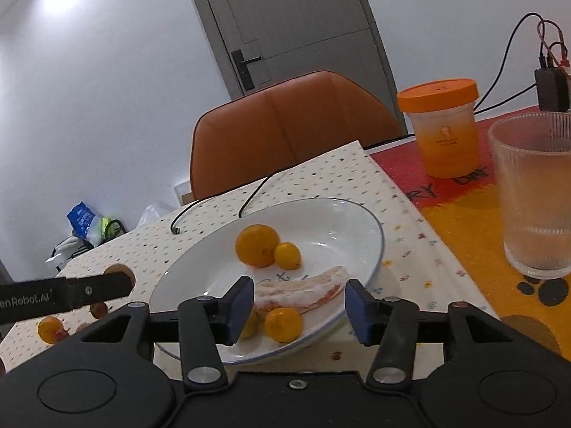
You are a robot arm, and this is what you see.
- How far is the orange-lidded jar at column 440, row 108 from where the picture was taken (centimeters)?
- 30.4 cm.
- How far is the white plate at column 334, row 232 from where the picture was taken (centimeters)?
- 29.0 cm.
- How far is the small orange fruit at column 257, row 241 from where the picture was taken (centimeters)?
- 28.8 cm.
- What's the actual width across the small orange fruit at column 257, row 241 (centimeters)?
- 3.8 cm.
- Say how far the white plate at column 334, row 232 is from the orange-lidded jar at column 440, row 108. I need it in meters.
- 0.177 m.
